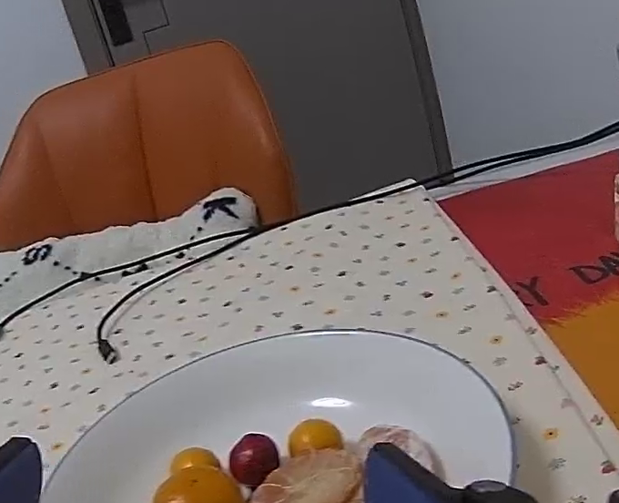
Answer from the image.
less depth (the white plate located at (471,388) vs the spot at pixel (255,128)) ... the white plate located at (471,388)
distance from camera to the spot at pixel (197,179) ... 936 millimetres
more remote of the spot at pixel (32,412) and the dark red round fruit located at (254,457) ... the spot at pixel (32,412)
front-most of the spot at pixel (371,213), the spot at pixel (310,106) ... the spot at pixel (371,213)
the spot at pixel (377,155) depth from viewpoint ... 1894 millimetres
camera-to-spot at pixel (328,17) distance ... 1737 millimetres
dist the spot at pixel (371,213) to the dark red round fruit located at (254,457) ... 330 millimetres
